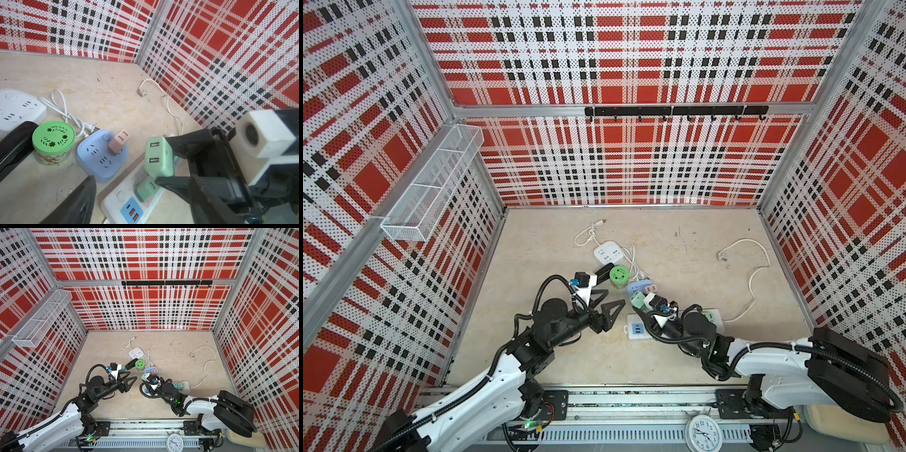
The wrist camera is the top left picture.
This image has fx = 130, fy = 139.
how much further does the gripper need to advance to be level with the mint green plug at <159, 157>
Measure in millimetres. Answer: 44 millimetres or so.
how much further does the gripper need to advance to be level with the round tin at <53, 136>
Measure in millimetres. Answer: 133 millimetres or so.
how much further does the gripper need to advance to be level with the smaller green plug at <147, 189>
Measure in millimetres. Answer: 82 millimetres or so.
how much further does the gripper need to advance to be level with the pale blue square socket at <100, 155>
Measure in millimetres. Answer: 145 millimetres or so.
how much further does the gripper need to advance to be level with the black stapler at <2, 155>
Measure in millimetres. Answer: 86 millimetres or so.
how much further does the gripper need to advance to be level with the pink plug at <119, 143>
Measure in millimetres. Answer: 147 millimetres or so.
